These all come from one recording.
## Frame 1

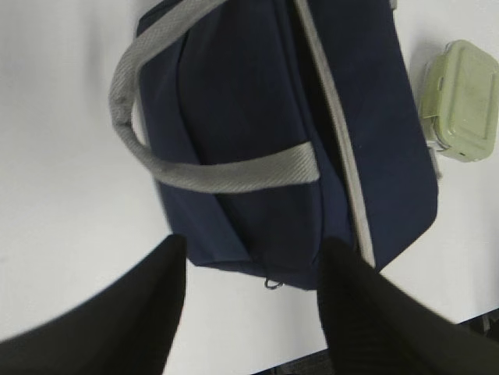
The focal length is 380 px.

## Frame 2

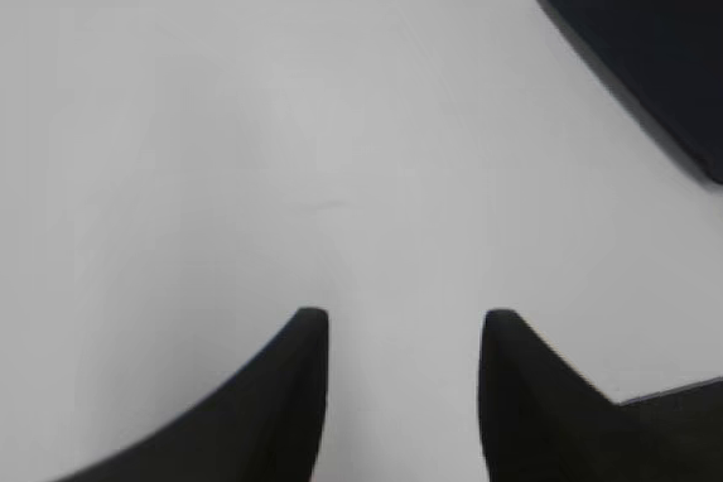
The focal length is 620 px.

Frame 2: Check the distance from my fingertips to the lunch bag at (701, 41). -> Approximately 363 millimeters
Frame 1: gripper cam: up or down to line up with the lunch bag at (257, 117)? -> Up
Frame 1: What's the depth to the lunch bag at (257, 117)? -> Approximately 232 millimeters
